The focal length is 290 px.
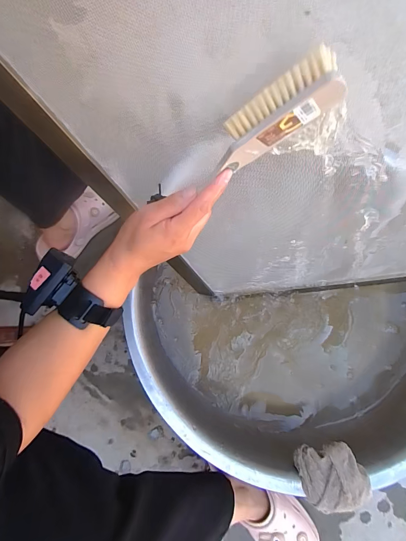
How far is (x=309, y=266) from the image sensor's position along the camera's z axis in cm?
54.4

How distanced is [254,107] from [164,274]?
0.426 m

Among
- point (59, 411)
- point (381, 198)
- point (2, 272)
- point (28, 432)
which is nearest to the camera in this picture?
point (28, 432)

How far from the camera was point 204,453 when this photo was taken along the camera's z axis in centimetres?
47.6

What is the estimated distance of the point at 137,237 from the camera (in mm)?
294

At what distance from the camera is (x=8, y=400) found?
27.1cm

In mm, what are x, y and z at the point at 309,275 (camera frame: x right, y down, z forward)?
(208, 11, 578)

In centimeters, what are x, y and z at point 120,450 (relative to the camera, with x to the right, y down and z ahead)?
(-18.0, 39.4, 64.5)

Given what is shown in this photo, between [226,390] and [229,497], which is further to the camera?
[226,390]

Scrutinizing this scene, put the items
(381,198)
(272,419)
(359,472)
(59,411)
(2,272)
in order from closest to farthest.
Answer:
(381,198) < (359,472) < (272,419) < (59,411) < (2,272)

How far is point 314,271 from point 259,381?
257 mm

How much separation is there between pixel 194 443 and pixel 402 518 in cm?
54.2

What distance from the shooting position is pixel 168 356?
1.959ft

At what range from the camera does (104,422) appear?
2.172 feet

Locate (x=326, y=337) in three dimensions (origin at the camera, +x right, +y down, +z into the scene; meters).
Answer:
(0.271, 0.147, 0.644)

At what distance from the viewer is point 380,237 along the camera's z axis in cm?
45.3

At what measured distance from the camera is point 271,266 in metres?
0.544

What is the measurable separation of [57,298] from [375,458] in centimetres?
56.1

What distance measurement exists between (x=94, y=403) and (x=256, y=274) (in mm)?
468

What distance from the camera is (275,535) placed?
1.805ft

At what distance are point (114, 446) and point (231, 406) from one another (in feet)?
0.921

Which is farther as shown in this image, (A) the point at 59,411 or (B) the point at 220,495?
(A) the point at 59,411

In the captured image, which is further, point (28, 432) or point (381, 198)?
point (381, 198)
